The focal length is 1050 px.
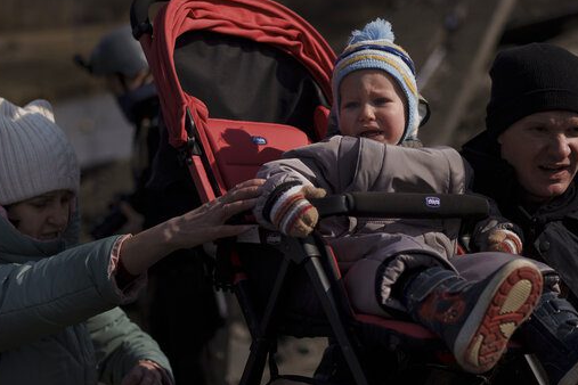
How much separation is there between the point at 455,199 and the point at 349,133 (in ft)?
2.19

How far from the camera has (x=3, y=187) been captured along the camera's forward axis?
2515 mm

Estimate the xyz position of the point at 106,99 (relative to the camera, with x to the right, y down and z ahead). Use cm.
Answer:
(-486, -248, 2773)

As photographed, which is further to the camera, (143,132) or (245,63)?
(143,132)

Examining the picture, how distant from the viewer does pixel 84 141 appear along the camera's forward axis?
17.9m

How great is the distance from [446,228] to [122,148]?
46.7 ft

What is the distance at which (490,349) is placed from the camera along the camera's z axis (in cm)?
228

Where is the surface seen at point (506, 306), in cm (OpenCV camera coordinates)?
(46, 25, 229)

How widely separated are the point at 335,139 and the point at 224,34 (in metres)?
0.95

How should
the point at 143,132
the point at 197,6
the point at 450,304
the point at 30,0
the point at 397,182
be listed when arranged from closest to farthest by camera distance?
1. the point at 450,304
2. the point at 397,182
3. the point at 197,6
4. the point at 143,132
5. the point at 30,0

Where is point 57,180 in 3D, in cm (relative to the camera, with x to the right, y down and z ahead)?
(-57, -3, 256)

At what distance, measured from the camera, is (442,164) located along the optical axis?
296 centimetres

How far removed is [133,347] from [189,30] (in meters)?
1.27

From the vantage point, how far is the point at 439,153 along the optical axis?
2.99m

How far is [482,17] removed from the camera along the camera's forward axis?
11.3 m

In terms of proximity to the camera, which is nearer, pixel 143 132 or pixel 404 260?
pixel 404 260

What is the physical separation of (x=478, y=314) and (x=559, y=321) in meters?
0.28

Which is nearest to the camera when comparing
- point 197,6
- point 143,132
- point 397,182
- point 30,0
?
point 397,182

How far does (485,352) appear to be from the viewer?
2.27 m

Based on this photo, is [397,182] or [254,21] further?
[254,21]

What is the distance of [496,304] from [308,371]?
382 cm

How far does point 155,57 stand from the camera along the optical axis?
3.35 metres

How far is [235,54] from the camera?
3.73m
